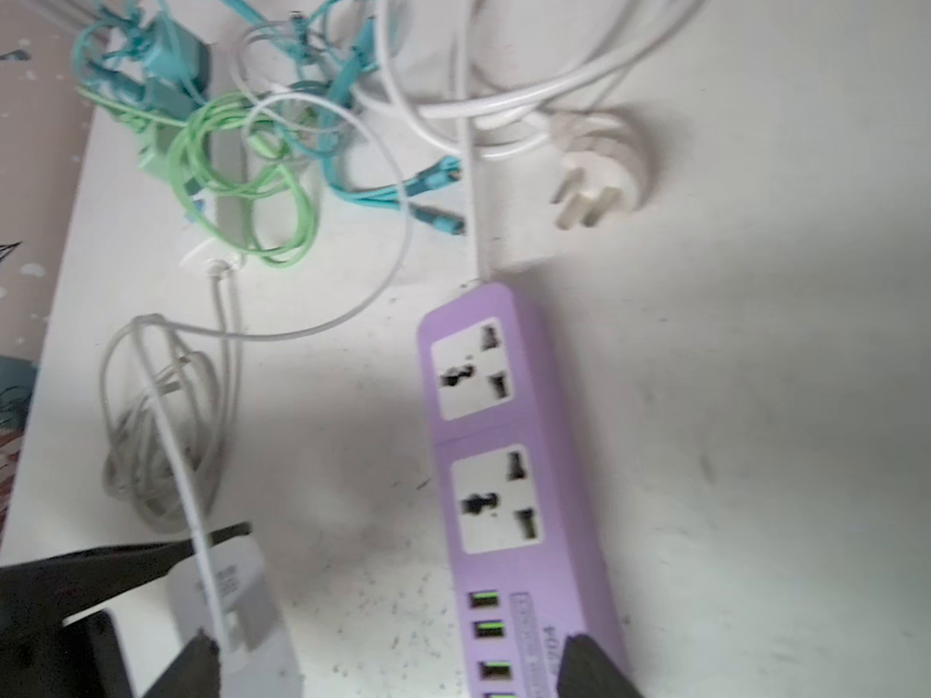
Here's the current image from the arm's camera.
With y pointing up, when moving the mouse from the purple power strip at (521,531) to the white plug at (605,182), is the vertical offset positive or negative?
A: negative B: positive
B
To keep clear of the purple power strip at (521,531), should the operator jog the gripper to the right or left, as seen in the camera image?
A: left B: right
A
